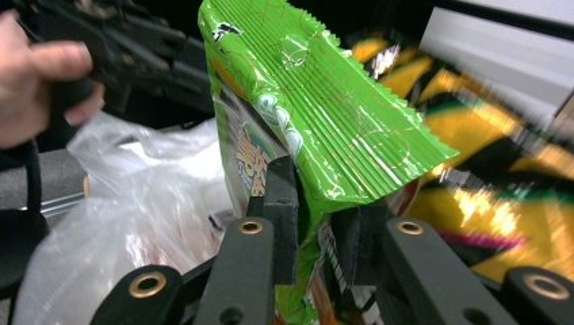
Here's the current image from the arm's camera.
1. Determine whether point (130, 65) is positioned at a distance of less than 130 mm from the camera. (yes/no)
no
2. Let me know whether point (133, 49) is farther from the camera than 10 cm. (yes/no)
yes
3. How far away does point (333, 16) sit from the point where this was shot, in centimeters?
roughly 129.1 cm
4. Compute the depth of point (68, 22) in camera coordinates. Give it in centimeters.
roughly 17.2 cm
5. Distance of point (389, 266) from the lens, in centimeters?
roughly 7.2 cm
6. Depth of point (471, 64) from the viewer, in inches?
roughly 51.4 in
